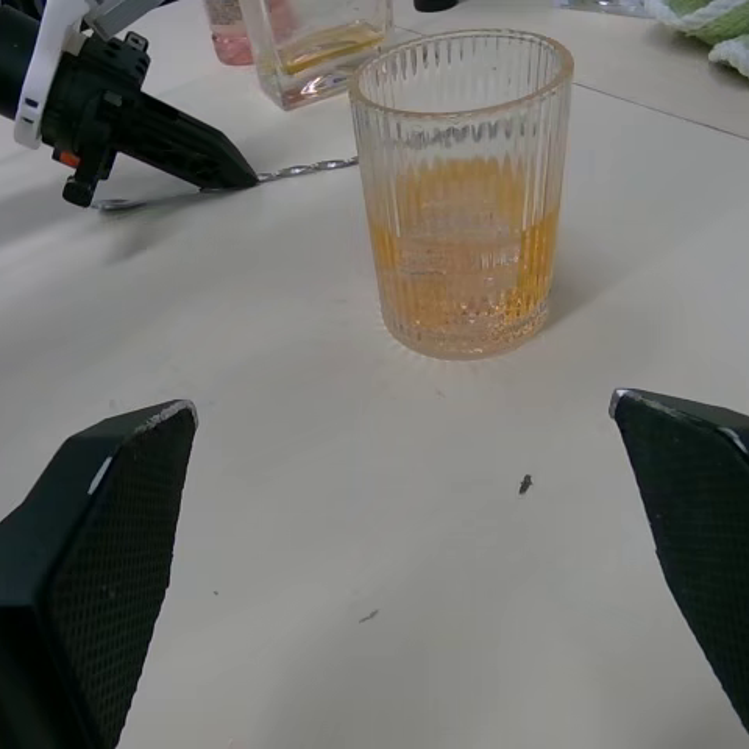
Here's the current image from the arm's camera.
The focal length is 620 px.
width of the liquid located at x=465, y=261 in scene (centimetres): 6.1
